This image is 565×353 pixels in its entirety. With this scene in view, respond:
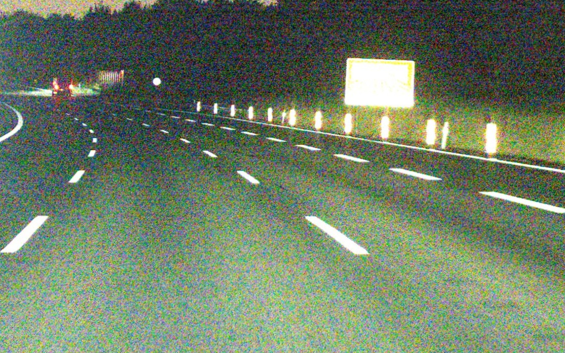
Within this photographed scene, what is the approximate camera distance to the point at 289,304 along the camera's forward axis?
14.4 metres

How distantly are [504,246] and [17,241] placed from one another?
5393 millimetres

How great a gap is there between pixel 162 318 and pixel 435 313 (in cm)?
204

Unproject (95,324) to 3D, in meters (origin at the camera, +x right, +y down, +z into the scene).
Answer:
(-1.32, 1.03, 12.81)

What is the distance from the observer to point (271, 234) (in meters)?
21.9

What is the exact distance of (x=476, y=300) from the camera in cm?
1482

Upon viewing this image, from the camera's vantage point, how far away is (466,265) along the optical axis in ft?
59.4

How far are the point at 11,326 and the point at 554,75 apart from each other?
5623 cm

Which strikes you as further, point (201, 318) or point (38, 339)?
point (201, 318)

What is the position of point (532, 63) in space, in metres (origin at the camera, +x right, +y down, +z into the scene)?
(9.71, -4.36, 70.89)

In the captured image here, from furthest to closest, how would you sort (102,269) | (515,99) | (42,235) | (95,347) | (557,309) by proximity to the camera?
(515,99)
(42,235)
(102,269)
(557,309)
(95,347)

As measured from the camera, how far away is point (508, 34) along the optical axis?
7763 cm

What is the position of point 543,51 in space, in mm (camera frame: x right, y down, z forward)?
(9592, -4572, 67159)

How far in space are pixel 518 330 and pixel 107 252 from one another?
23.0 ft

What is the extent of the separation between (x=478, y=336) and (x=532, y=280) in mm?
4067

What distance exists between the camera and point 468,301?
578 inches

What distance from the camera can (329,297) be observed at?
1479 cm

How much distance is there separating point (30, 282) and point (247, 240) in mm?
5482

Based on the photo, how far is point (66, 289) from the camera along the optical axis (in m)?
15.4

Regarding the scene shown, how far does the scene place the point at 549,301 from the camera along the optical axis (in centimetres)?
1462

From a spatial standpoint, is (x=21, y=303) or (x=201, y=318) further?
(x=21, y=303)

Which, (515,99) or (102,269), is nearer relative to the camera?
(102,269)

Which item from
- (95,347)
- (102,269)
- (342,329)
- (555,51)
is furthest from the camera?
(555,51)
